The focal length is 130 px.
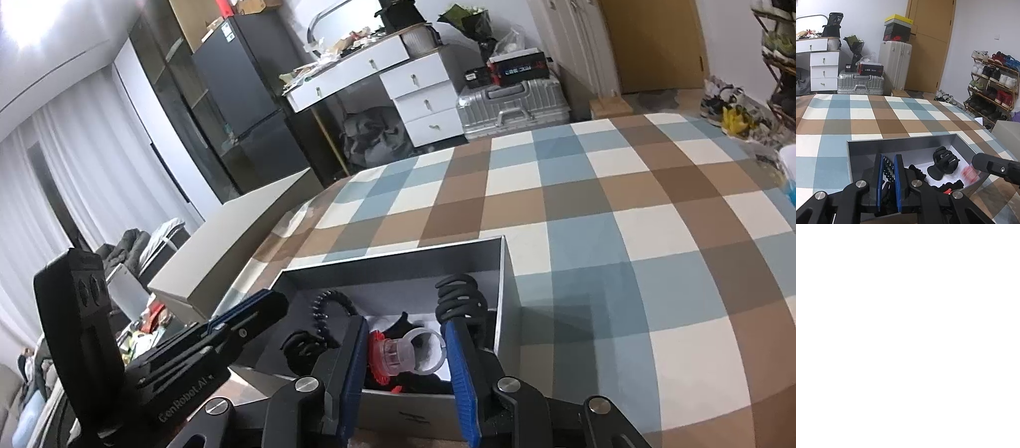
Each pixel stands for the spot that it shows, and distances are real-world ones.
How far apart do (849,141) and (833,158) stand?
0.262 ft

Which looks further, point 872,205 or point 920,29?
point 920,29

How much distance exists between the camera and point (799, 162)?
0.15 metres

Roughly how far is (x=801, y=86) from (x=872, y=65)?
3.178 ft

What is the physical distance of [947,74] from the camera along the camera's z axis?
2273mm

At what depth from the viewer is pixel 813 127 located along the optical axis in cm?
23.0

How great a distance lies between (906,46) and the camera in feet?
4.69

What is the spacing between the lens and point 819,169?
0.496 ft

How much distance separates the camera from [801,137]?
0.19 meters

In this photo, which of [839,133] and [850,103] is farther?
[850,103]

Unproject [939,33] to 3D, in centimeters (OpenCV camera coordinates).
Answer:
(59.7, -139.4, 198.9)

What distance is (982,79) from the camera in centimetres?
149.0

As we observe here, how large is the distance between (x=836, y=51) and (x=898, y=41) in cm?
70.6

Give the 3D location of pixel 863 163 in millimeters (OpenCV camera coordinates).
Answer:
(-59, 69, 159)

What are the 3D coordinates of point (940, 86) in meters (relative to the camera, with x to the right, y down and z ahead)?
(0.632, -0.491, 2.439)

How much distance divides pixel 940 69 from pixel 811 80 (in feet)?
6.79

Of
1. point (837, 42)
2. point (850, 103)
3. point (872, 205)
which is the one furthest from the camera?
point (837, 42)

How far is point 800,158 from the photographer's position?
15.2cm

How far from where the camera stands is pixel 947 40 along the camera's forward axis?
210.5 cm

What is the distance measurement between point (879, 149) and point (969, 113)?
5.412 feet

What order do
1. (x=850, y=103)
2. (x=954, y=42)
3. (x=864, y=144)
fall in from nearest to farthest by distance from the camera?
(x=864, y=144)
(x=850, y=103)
(x=954, y=42)

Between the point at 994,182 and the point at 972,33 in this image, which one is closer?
the point at 994,182

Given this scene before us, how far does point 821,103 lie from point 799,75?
153.9 cm
